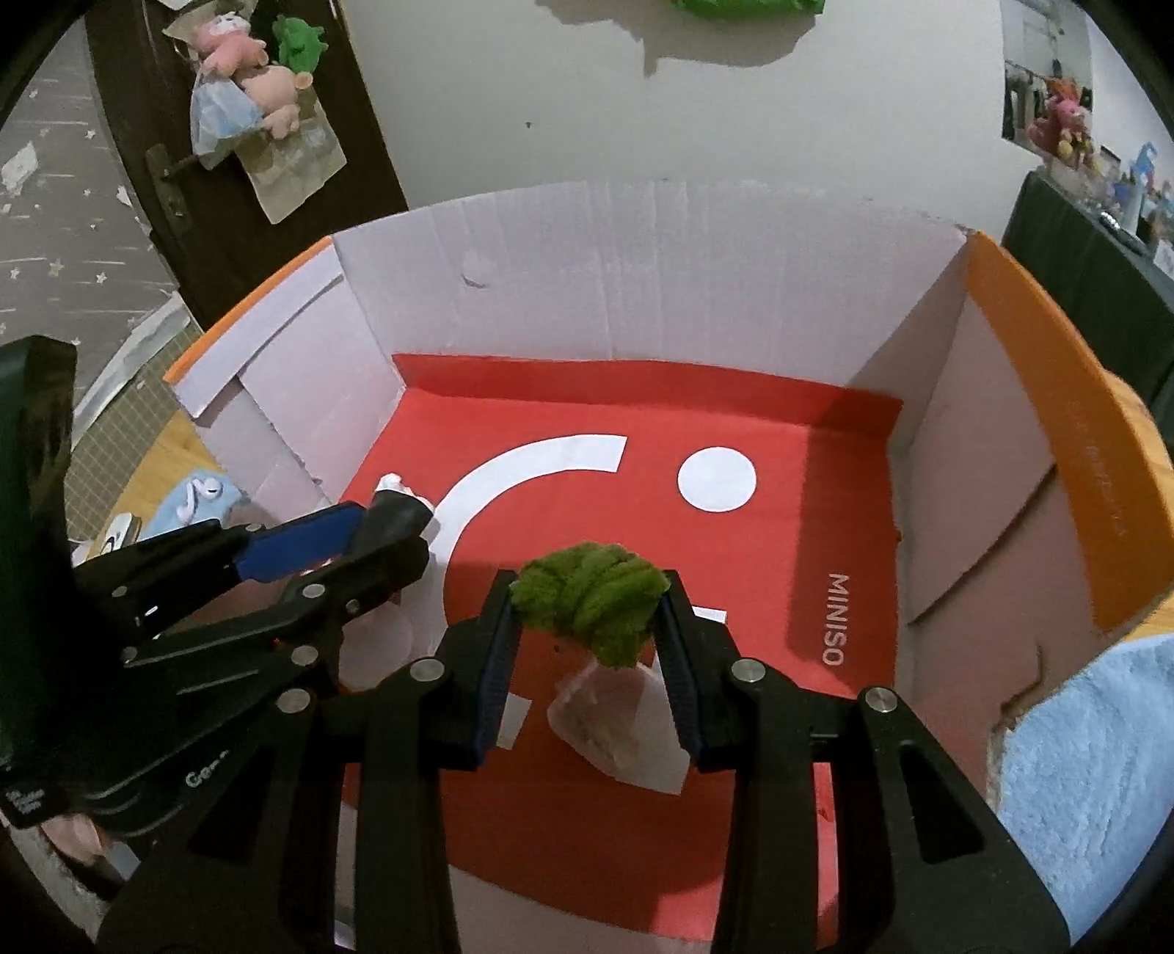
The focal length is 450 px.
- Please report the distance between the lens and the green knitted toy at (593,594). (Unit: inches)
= 4.0
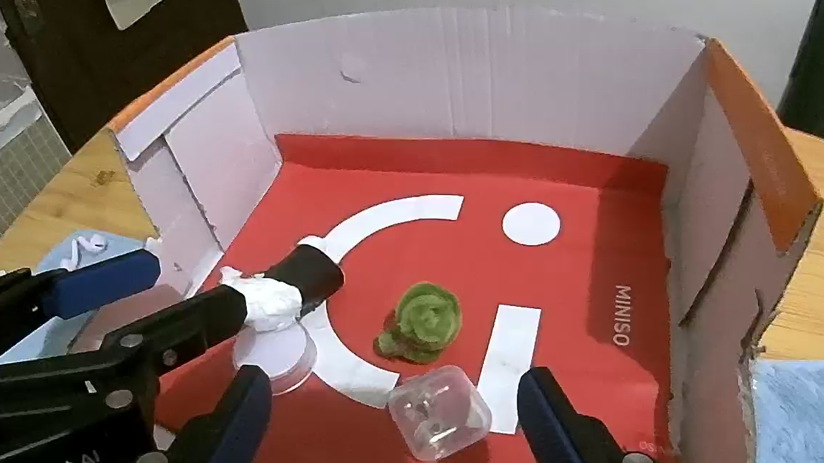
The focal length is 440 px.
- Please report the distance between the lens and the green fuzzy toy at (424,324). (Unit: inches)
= 6.9
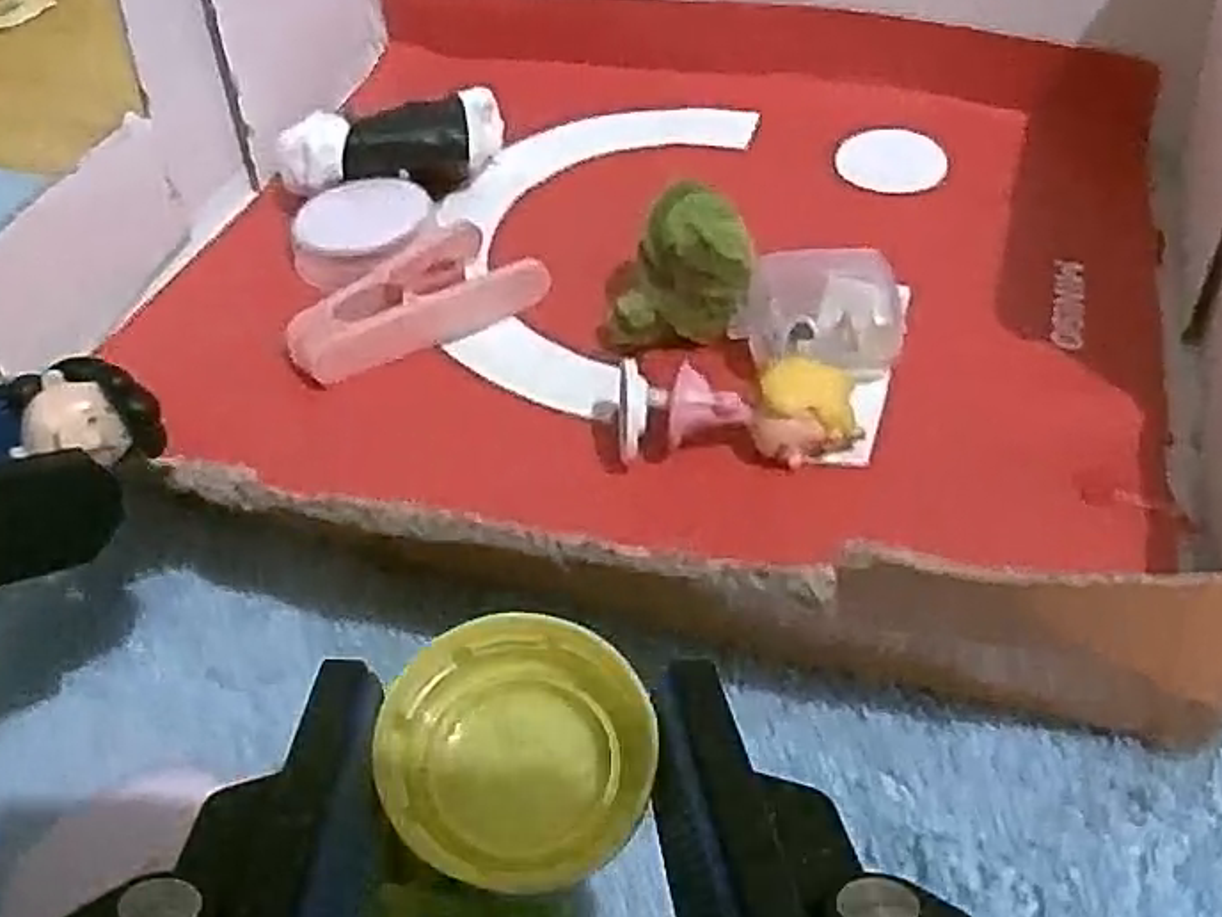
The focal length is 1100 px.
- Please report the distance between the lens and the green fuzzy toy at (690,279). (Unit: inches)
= 9.3
